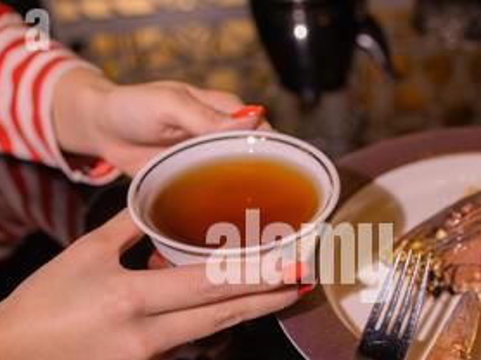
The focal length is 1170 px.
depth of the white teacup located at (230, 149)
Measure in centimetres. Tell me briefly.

The white teacup located at (230, 149) lies at roughly 54.8 centimetres from the camera.

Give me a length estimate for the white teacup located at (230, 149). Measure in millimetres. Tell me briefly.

Along its longest axis, the white teacup located at (230, 149) measures 95 millimetres.

